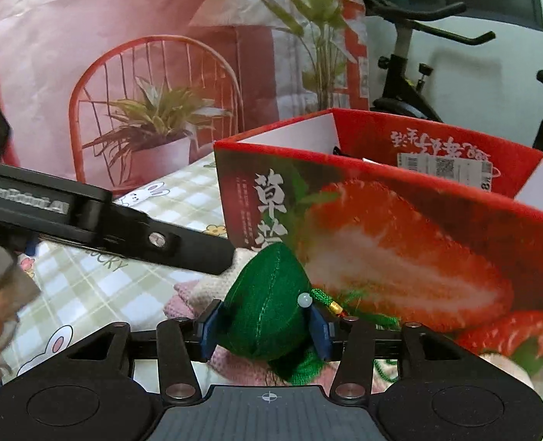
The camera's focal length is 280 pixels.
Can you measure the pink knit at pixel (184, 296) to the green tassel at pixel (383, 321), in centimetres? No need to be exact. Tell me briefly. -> About 16 cm, straight-line.
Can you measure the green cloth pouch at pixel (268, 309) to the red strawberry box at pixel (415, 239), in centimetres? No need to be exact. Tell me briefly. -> About 10 cm, straight-line.
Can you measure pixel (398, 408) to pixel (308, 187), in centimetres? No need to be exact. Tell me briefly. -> About 16 cm, straight-line.
